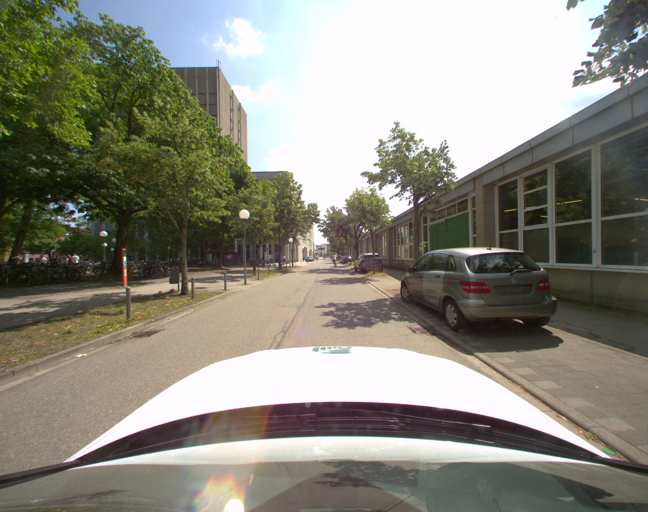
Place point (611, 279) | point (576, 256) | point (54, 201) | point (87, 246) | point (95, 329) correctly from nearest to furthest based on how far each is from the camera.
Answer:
point (95, 329)
point (611, 279)
point (576, 256)
point (54, 201)
point (87, 246)

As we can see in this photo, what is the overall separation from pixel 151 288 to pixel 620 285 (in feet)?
52.3

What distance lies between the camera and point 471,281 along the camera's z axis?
4.51 metres

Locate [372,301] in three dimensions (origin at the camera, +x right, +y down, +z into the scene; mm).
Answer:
(1454, 1513, 8007)

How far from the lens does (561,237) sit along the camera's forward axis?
8.72m

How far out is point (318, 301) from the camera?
26.4 ft

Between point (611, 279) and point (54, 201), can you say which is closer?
point (611, 279)

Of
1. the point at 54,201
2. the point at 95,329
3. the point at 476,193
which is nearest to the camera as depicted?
the point at 95,329

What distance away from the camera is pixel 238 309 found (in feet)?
23.6

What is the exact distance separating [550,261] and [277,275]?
1645cm

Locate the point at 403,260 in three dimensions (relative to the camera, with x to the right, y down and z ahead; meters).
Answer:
(6.61, 0.49, 21.33)

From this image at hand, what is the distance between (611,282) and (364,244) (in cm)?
3989

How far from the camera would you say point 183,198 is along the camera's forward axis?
9034 mm

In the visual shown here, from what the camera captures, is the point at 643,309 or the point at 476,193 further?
the point at 476,193

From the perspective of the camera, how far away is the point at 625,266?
5.51m

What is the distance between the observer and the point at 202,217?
977 centimetres

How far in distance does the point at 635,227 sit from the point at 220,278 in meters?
18.4

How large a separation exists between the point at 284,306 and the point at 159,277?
45.3ft

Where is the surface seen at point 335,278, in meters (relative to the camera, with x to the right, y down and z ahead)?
(0.48, 1.57, 16.28)

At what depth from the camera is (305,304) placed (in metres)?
7.58

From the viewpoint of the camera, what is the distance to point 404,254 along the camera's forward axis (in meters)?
21.4

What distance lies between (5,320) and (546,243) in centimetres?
1463
